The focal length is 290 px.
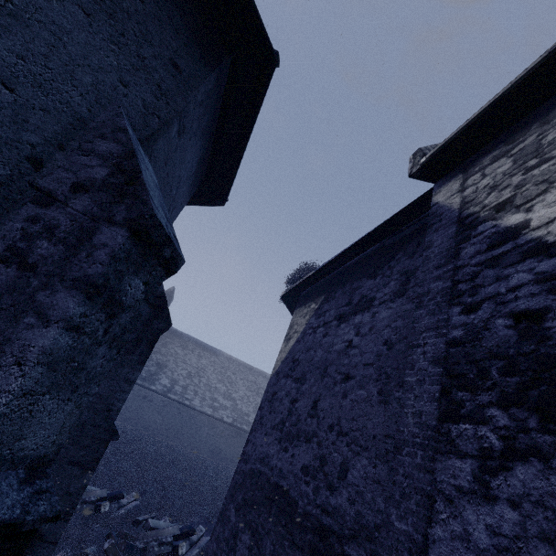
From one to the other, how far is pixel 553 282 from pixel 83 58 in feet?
14.0

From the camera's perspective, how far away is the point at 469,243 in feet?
10.0

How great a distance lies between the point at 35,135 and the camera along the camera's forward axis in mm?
2335

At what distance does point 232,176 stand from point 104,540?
7.39 m

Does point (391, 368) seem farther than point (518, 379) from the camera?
Yes

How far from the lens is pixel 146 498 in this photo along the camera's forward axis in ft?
27.3

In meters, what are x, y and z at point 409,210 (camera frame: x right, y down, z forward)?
(2.27, -1.17, 5.08)

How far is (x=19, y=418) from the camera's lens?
63.7 inches

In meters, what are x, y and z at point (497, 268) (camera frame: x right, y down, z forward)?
(1.93, -0.09, 2.61)

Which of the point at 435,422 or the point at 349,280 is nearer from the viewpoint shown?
the point at 435,422

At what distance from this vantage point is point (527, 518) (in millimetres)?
1656

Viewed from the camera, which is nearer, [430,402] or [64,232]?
[64,232]

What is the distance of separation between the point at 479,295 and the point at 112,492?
903 cm

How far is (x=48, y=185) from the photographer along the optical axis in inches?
89.9

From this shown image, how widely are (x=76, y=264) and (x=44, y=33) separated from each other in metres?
2.05

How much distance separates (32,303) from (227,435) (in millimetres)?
26652

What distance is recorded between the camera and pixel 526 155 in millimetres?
2947

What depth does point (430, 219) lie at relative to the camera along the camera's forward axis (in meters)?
3.93

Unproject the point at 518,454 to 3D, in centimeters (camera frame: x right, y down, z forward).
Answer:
(146, 107, 183)

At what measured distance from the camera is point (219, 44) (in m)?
3.92

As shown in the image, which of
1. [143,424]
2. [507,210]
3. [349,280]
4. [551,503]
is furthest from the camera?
[143,424]

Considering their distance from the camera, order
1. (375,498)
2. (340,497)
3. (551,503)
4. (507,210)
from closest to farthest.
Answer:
(551,503) < (507,210) < (375,498) < (340,497)

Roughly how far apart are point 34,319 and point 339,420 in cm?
433
